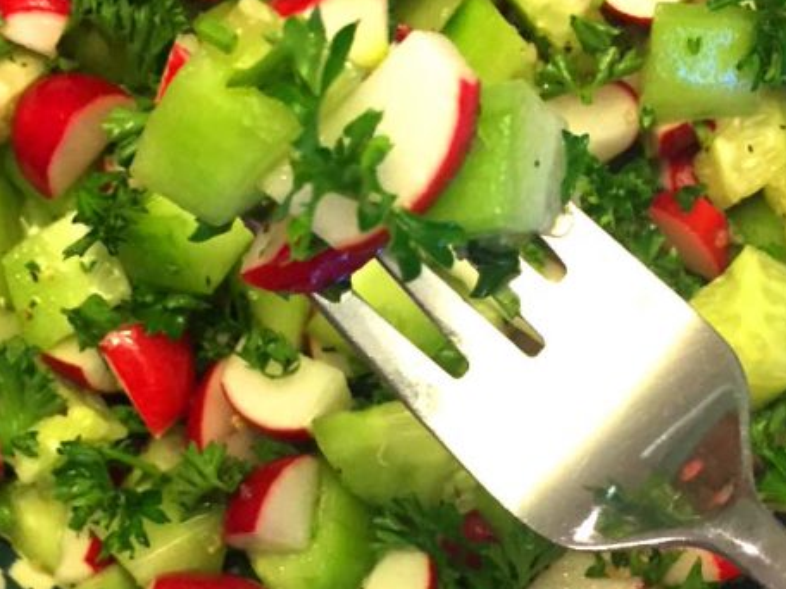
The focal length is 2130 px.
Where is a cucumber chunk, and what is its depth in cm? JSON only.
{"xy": [211, 142], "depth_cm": 26.0}
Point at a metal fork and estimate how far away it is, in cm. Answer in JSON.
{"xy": [612, 424], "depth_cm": 29.0}
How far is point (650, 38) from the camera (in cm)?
31.5
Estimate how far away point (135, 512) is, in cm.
31.7
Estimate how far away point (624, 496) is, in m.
0.292
